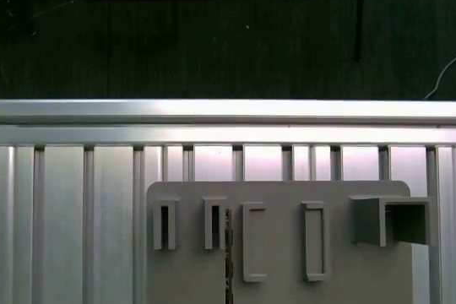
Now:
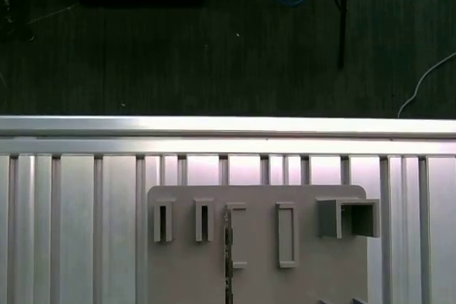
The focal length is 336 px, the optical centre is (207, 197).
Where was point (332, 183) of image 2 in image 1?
[368, 179]
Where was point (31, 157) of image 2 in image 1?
[10, 148]
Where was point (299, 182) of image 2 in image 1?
[328, 178]
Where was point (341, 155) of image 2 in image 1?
[379, 145]
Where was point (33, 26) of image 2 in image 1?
[35, 20]
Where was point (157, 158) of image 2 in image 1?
[158, 149]
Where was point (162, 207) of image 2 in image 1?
[164, 207]
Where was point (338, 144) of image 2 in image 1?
[374, 132]
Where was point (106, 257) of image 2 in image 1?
[98, 267]
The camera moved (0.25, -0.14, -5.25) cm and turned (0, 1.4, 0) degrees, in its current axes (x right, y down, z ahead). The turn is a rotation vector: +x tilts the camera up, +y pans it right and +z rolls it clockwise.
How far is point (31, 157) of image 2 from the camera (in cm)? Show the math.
Same point in image 1: (10, 148)
Lens distortion: small
With the camera's turn undone = (10, 148) rotated by (0, -1.4, 0) degrees = (-1, 147)
Shift in x = -1 - 31 = -32 px
Pixels from centre = -1 - 207 = -208 px
Depth = (focal length · move right - pixels from centre · move ahead) / shift = (336 · 0.25 - (-208) · (-5.25)) / (-32) = (84 - 1092) / (-32) = -1008 / (-32) = 31.5 cm
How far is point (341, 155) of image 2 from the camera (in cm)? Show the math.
Same point in image 1: (379, 145)
Lens distortion: small
With the camera's turn undone = (379, 145) rotated by (0, -1.4, 0) degrees = (369, 146)
Shift in x = 369 - 341 = 28 px
Pixels from centre = 369 - 207 = 162 px
Depth = (focal length · move right - pixels from centre · move ahead) / shift = (336 · 0.25 - 162 · (-5.25)) / 28 = (84 - (-850.5)) / 28 = 934.5 / 28 = 33.4 cm
